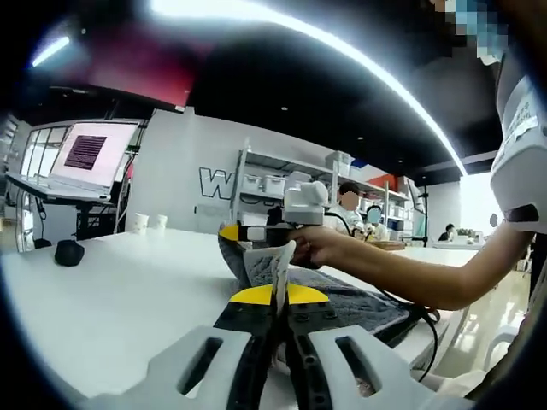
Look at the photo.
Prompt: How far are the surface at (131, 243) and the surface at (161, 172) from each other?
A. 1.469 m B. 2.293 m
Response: B.

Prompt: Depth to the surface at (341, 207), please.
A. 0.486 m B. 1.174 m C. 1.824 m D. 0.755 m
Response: C.

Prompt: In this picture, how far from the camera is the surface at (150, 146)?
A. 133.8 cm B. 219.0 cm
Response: B.

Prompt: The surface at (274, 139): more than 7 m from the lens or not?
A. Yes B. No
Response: B.

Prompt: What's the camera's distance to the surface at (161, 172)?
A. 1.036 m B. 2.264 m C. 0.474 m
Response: B.

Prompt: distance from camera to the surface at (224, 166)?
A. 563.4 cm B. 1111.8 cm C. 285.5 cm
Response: C.

